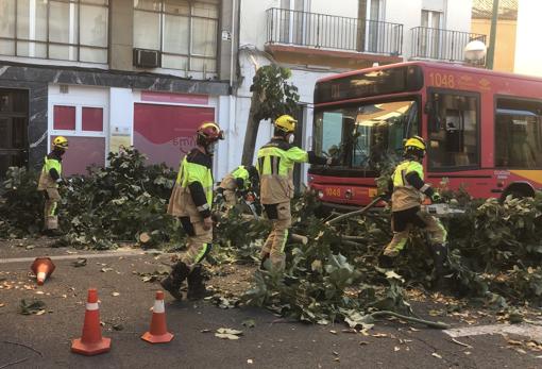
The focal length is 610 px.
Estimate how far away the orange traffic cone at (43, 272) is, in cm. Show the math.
Opposite edges: (42, 256), (42, 284)
Real size ≈ 30.2 cm
Size in the image = 284 − 256 = 28 px
Depth = focal length × real size / size in the image = 610 × 30.2 / 28 = 657.9 cm
